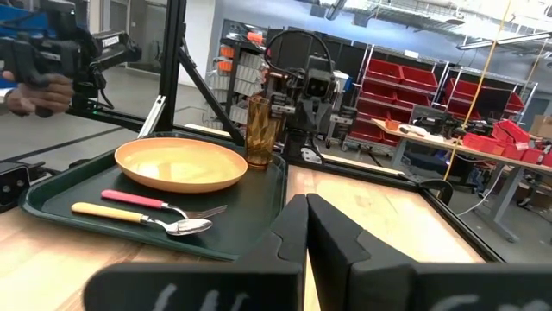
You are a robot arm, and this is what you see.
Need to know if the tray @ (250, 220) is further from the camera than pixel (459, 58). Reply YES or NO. NO
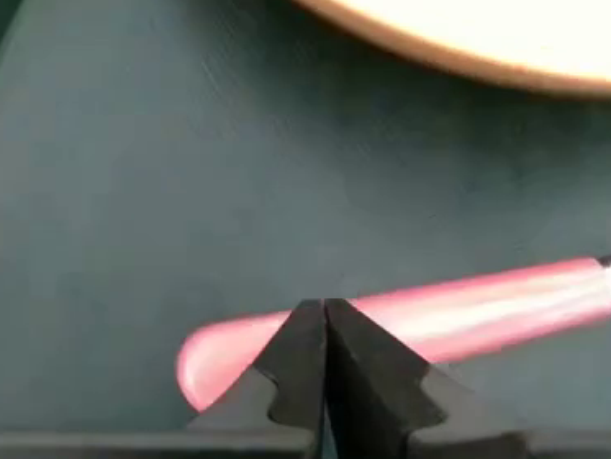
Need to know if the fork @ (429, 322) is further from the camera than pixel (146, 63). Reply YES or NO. NO
